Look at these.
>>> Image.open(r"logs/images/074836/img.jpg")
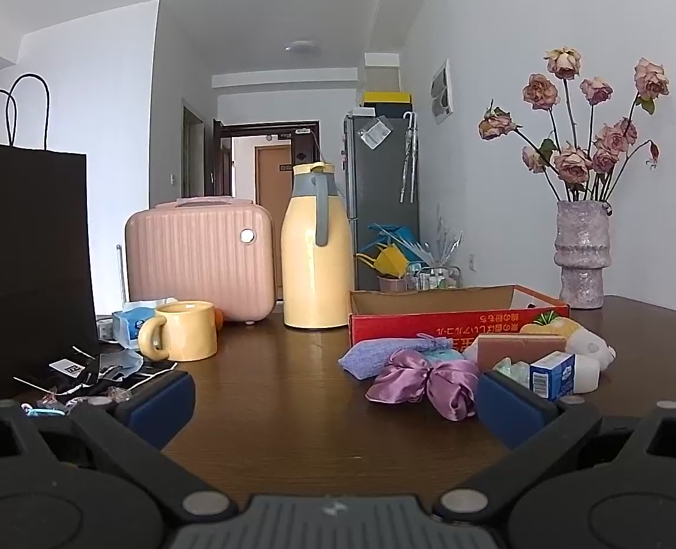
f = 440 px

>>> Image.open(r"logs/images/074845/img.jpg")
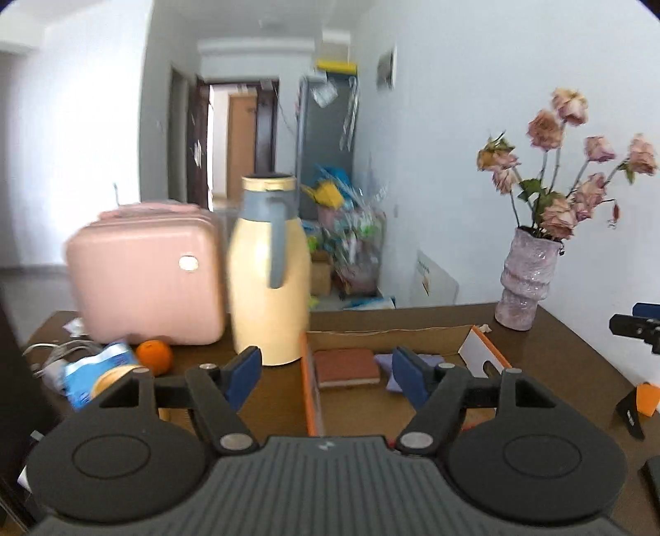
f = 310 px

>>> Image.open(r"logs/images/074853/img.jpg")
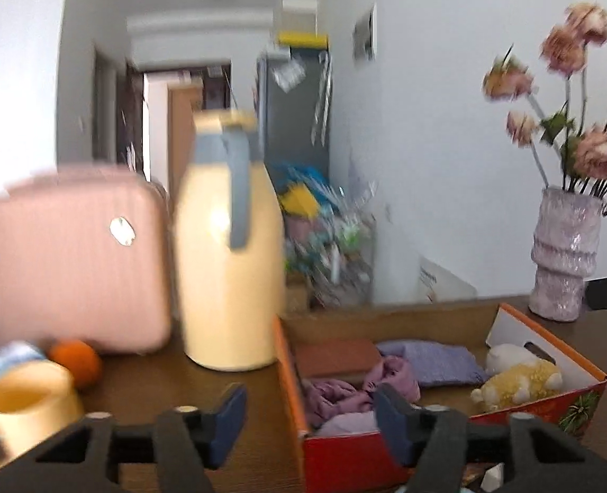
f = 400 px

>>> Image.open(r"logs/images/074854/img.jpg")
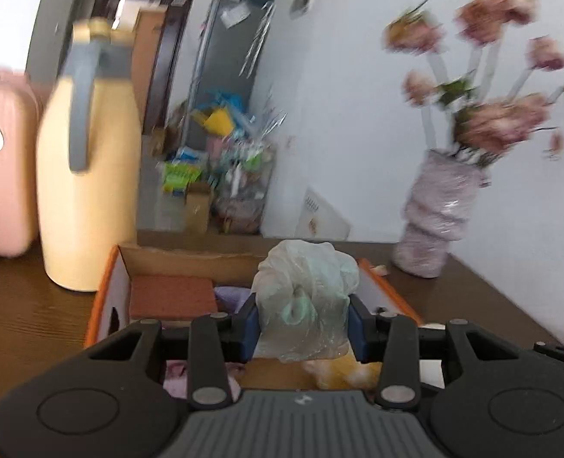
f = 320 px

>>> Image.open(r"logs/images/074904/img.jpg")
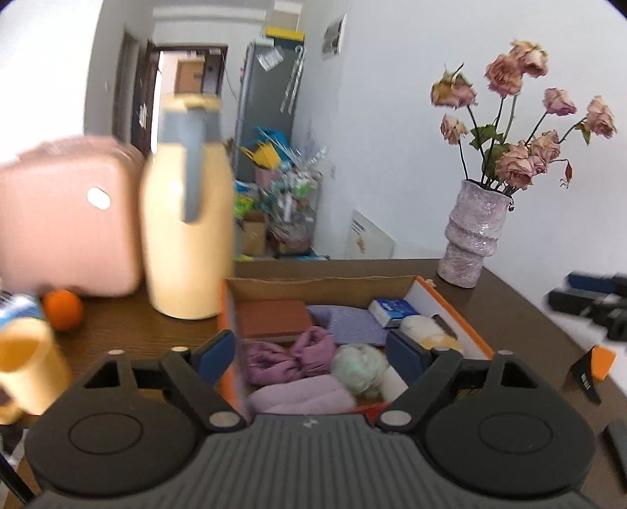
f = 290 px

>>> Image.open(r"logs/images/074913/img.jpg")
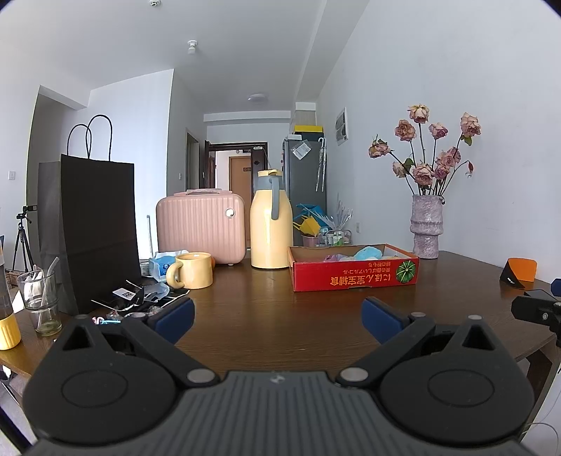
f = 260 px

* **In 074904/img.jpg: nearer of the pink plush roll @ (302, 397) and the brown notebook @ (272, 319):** the pink plush roll
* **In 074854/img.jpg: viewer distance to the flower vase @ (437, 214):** 539 millimetres
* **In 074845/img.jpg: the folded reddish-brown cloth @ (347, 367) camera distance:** 485 millimetres
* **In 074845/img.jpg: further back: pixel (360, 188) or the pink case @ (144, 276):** pixel (360, 188)
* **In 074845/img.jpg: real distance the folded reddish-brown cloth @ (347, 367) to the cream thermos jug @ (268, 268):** 204 millimetres
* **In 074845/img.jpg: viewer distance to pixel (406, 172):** 1801 millimetres
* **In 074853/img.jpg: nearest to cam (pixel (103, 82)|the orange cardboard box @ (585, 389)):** the orange cardboard box @ (585, 389)
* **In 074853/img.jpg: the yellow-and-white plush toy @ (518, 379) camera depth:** 351 millimetres
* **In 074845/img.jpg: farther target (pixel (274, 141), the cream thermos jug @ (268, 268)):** pixel (274, 141)
